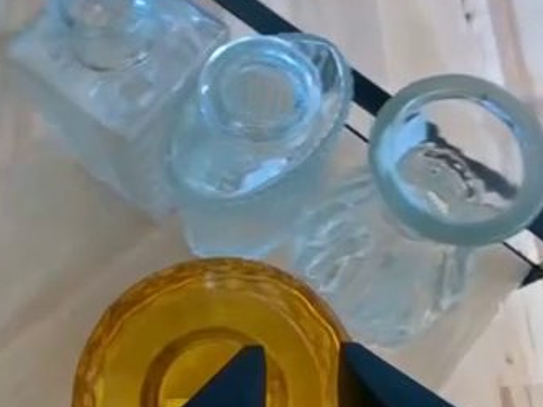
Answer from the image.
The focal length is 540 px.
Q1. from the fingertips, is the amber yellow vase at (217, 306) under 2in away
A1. yes

